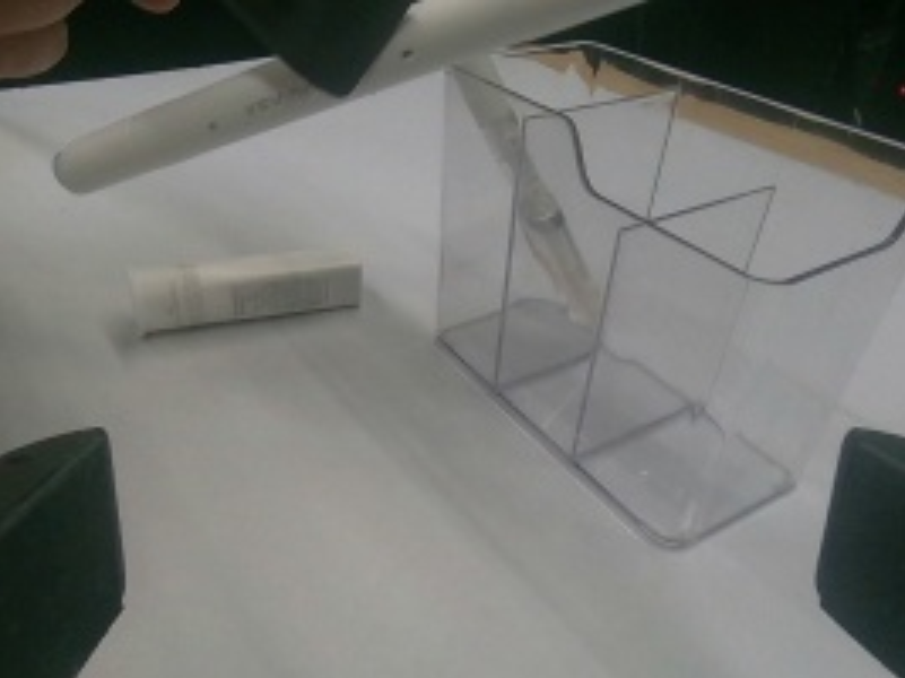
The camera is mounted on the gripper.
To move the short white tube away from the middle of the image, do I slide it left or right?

Left

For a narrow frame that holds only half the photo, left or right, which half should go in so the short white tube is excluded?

Right

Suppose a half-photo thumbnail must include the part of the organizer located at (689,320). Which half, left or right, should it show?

Right

